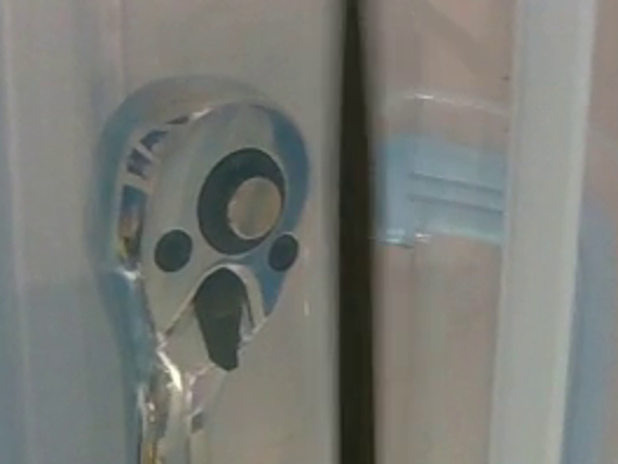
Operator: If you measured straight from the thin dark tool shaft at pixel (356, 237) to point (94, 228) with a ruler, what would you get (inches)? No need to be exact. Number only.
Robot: 2
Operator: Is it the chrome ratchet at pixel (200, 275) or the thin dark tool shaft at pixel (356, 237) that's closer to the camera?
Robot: chrome ratchet
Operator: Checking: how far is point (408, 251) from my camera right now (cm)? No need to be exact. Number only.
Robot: 21
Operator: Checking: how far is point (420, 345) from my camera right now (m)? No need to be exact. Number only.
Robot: 0.21
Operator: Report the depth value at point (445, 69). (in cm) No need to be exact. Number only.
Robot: 20
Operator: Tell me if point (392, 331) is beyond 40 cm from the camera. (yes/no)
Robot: No
